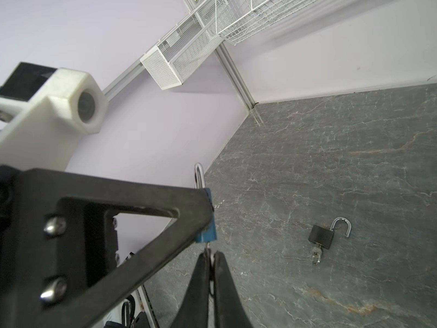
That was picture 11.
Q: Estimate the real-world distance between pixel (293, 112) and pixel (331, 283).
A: around 17.9 in
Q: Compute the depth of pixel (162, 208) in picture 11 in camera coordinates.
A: around 3.3 in
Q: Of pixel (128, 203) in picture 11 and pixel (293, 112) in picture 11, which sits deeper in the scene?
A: pixel (293, 112) in picture 11
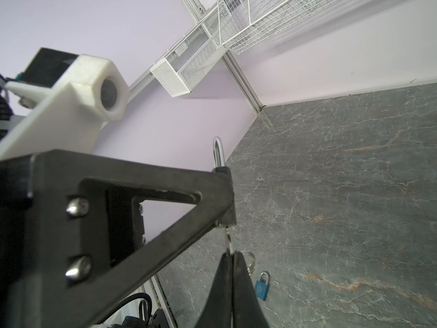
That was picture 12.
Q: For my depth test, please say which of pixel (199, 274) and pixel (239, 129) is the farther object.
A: pixel (239, 129)
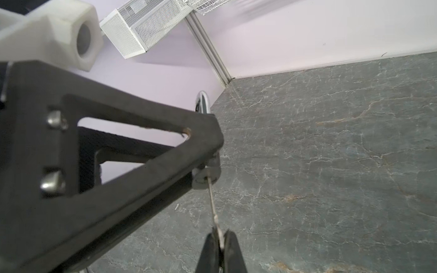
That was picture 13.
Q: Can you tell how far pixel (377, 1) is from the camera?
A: around 16.6 in
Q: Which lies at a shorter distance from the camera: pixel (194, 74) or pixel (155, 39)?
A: pixel (155, 39)
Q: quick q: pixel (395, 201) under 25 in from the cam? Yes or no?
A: yes
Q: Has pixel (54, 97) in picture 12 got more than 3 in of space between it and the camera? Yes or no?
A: yes
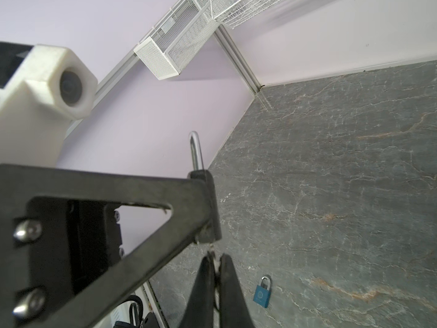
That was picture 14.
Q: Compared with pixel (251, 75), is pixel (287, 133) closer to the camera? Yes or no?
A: yes
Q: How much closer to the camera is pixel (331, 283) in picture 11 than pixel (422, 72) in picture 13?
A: 3.6 in
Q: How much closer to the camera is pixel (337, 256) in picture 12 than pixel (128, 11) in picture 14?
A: 10.0 in
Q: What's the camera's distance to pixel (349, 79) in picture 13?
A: around 18.5 in
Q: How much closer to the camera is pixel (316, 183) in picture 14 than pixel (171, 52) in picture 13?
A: 11.4 in
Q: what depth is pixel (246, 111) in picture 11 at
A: around 32.1 in
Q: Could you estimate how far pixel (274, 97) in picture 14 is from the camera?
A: around 27.1 in
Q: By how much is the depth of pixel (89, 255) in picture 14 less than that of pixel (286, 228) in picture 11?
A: 10.6 in
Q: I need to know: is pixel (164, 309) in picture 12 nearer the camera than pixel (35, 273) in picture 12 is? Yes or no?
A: no
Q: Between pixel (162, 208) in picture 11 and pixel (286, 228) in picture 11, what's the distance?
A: around 13.9 in
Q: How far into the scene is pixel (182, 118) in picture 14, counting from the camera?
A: around 27.5 in
